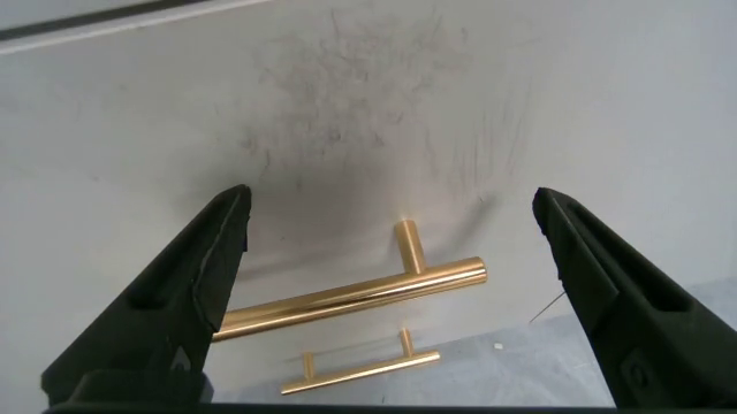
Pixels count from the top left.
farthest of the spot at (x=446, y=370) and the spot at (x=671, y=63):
spot at (x=446, y=370)
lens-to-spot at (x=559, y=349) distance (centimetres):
58.6
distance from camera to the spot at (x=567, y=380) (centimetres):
56.1
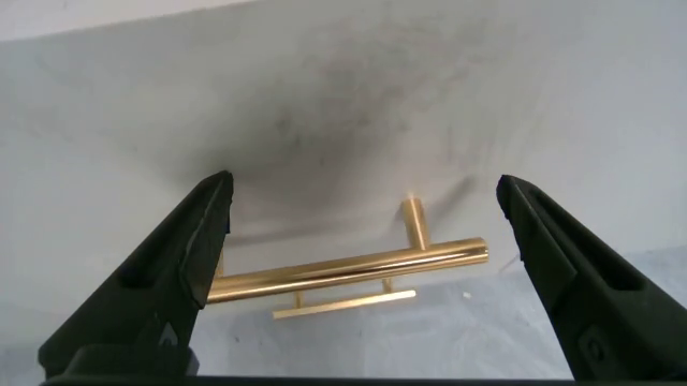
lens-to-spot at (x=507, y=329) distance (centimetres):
57.7
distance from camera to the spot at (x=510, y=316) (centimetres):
58.7
